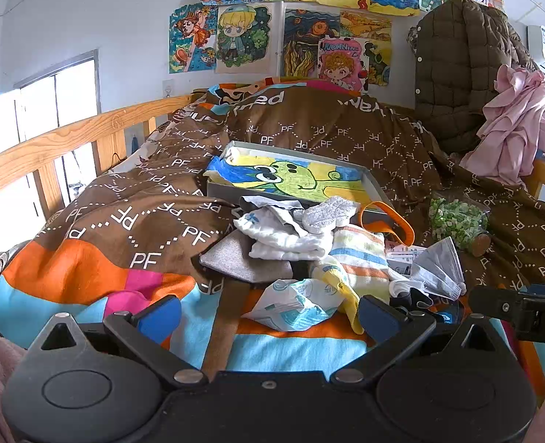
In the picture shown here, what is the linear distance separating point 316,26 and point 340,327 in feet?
4.183

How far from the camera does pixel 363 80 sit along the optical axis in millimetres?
1122

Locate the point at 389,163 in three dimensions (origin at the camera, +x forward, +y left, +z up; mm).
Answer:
(687, -317, 158)

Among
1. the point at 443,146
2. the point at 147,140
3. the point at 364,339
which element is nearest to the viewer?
the point at 364,339

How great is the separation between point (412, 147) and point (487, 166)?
234 millimetres

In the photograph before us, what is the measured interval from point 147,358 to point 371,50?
4.573 feet

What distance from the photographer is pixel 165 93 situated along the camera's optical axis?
4.009 feet

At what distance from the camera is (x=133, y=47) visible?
109.5 centimetres

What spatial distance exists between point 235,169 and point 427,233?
424 millimetres

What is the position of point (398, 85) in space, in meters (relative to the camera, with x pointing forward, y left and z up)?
(1.117, -0.613, 0.665)

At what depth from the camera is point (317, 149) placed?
0.726m

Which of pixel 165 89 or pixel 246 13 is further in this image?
pixel 165 89

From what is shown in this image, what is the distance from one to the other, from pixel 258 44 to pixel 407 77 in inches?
28.80

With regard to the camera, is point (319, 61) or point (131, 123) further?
point (319, 61)

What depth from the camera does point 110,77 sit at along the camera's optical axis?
1.173m

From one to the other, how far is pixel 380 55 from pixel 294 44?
16.20 inches

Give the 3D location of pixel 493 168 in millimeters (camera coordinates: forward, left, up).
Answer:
(537, -579, 146)

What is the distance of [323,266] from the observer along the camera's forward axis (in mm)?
293

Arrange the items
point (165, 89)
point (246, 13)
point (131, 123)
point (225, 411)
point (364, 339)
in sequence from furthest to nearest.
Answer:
point (165, 89) > point (246, 13) > point (131, 123) > point (364, 339) > point (225, 411)

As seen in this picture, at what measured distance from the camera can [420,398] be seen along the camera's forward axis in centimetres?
4.5

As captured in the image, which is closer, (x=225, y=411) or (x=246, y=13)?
(x=225, y=411)

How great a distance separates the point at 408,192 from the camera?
58.1cm

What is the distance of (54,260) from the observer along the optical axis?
222 millimetres
